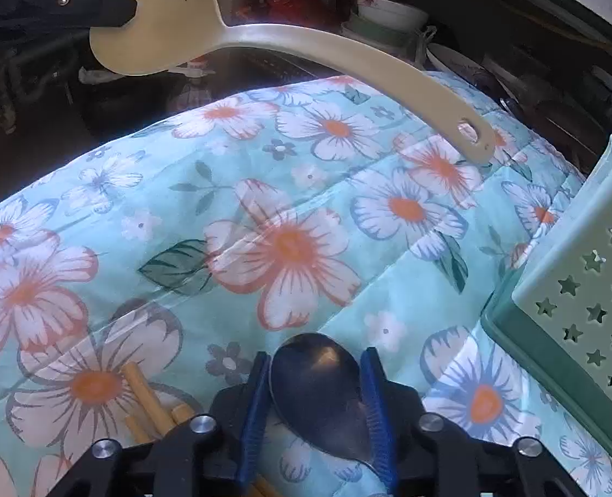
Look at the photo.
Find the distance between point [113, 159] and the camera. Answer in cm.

16.7

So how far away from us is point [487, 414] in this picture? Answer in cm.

11.0

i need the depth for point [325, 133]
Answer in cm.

20.2

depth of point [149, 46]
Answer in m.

0.117

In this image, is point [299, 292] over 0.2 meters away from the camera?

nope

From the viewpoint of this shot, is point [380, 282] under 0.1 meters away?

nope

